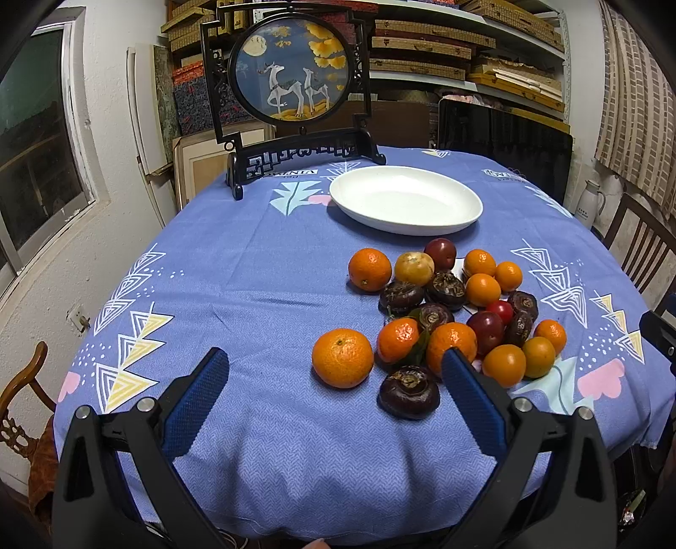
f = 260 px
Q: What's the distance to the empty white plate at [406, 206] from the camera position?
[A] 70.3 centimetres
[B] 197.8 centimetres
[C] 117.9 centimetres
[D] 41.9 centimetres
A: D
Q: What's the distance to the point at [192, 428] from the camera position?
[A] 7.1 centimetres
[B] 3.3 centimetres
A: A
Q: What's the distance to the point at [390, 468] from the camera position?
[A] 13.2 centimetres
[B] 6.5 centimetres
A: A
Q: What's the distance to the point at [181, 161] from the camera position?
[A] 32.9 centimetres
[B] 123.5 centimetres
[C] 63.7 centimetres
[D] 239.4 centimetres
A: B
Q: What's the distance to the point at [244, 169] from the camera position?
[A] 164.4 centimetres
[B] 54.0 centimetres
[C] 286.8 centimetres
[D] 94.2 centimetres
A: B
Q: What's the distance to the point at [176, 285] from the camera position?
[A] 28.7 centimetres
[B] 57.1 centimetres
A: A
